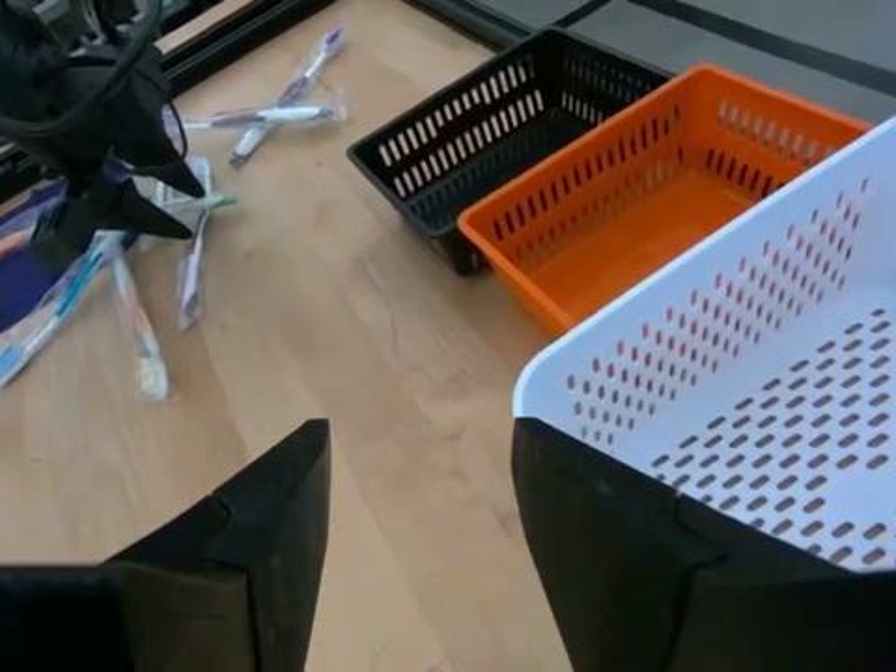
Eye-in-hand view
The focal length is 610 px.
Prompt: How far is the white bin at 807,355 from me, looking through this camera? Report lengths in centimetres.
Response: Around 25.4 centimetres.

Prompt: Is the gripper to the left of the white bin at 807,355 in the image? Answer yes or no.
Response: Yes.

